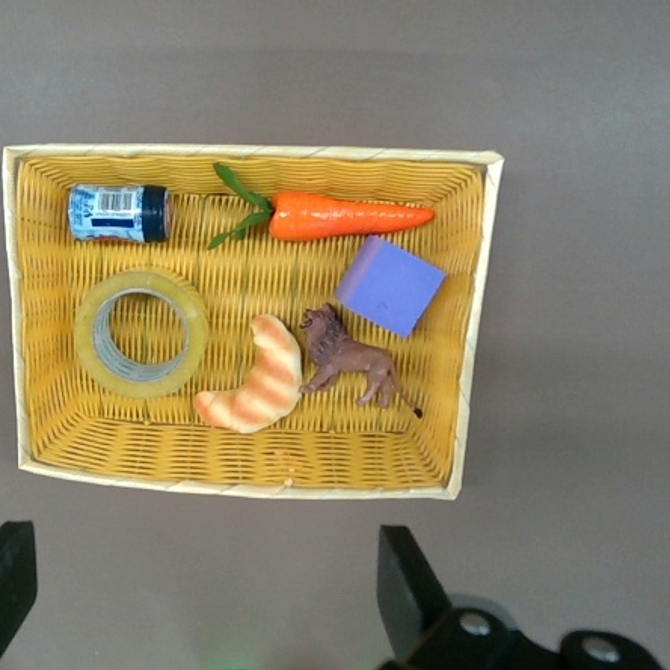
- If the striped croissant is dragged toward the purple block at (390, 285), which side of the striped croissant trails, left or right?
- Left
- Relative to the carrot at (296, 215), is a rightward gripper move in the camera view a move toward or away from it?
- Toward
- Taking rightward in the camera view as positive, is the sideways position of the purple block at (390, 285) minus that of the gripper positive or negative?
- Positive
- If this image loads line by line from the bottom up, which of the carrot or the striped croissant appears on screen first?
- The striped croissant
- In the camera's view, which way, right or left, should the carrot be pushed to move it away from the gripper?
- Right
